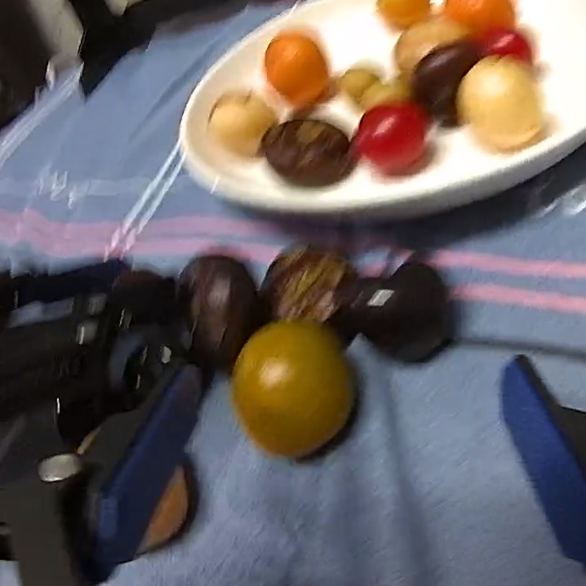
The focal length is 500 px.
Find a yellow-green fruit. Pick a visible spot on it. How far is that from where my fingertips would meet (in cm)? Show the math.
Where the fingertips would meet: at (356, 372), depth: about 12.9 cm
Yellow-green fruit: at (292, 385), depth: about 13.4 cm
Ahead = object depth - fingertip depth = 13.4 - 12.9 = 0.5 cm
Right of the fingertips: about -1.8 cm
Down from the fingertips: about 0.5 cm
Straight-line distance = sqrt(ahead^2 + right^2 + down^2) = sqrt(0.5^2 + (-1.8)^2 + 0.5^2) = 1.9 cm
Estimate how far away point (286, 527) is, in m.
0.131
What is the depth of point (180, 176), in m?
0.293
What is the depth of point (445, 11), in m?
0.269
